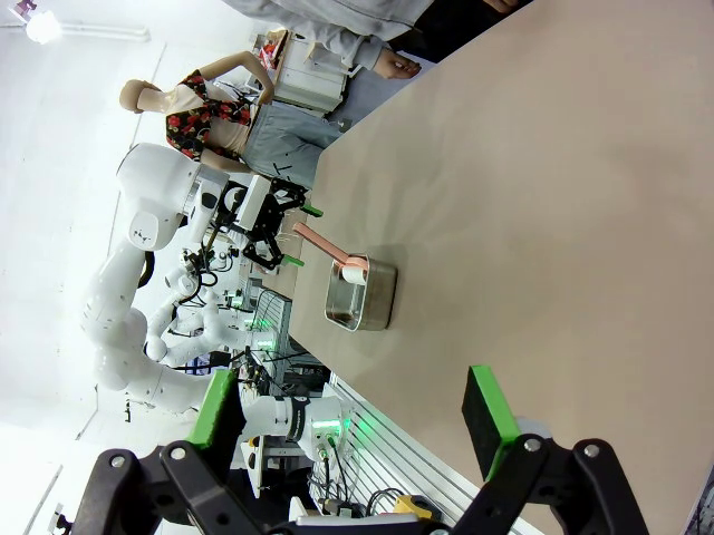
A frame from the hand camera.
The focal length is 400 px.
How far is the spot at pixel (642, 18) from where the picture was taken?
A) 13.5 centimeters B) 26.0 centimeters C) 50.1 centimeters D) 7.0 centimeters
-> B
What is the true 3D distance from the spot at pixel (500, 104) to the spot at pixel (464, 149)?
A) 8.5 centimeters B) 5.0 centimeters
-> A
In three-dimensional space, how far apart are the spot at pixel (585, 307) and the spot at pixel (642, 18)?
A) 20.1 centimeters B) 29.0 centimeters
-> B
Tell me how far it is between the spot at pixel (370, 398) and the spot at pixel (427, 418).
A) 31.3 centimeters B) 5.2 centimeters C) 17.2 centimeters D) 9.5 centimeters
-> C
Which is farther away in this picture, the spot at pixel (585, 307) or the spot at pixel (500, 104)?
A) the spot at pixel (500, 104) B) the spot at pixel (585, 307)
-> A
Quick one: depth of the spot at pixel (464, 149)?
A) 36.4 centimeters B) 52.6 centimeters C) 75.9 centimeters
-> B
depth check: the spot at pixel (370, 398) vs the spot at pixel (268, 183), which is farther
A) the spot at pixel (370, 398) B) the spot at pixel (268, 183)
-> A
